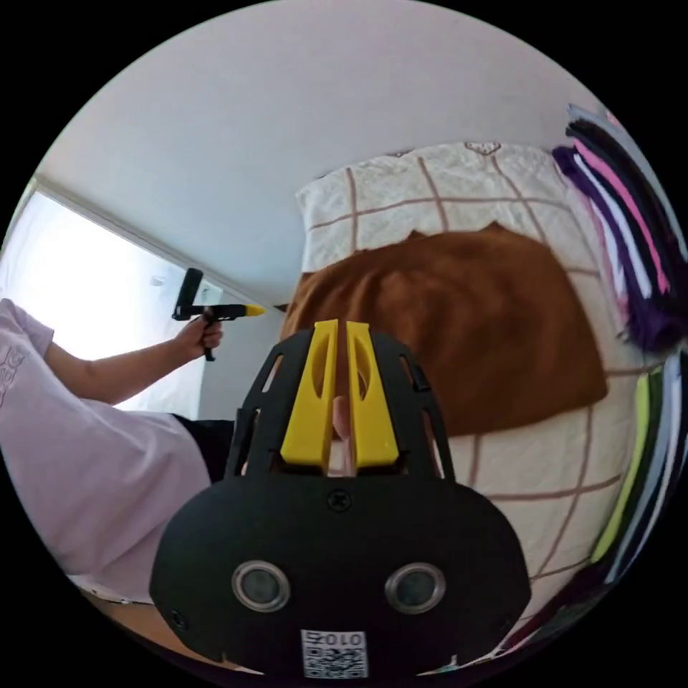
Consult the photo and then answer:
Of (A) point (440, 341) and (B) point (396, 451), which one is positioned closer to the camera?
(B) point (396, 451)

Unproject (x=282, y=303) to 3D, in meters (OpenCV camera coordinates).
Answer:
(-0.503, -0.392, 1.599)

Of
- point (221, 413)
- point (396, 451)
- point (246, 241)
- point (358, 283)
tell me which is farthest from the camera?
point (221, 413)

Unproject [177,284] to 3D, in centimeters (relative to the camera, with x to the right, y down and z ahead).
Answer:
(-114.7, -45.5, 106.1)

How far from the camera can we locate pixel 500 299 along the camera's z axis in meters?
0.242

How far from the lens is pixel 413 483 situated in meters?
0.047

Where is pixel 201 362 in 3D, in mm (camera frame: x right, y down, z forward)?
(-950, 80, 1145)

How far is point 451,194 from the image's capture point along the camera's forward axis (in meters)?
0.338

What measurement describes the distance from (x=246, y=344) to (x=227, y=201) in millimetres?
1028

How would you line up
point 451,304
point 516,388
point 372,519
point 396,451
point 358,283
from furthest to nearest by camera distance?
point 358,283 → point 451,304 → point 516,388 → point 396,451 → point 372,519

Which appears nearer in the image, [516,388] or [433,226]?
[516,388]

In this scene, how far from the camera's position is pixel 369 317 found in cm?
33.6

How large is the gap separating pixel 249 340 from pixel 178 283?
69.3cm

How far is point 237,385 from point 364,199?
1426mm

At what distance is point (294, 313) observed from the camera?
16.37 inches

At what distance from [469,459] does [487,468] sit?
0.099ft

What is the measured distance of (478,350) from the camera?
24.2 cm

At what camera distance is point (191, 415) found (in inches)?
42.82

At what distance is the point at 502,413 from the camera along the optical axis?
210 millimetres

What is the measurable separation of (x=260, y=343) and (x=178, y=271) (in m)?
0.842

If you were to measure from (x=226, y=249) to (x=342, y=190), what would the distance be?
2.711 ft

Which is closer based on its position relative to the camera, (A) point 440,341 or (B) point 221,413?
(A) point 440,341

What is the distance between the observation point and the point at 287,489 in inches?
1.82
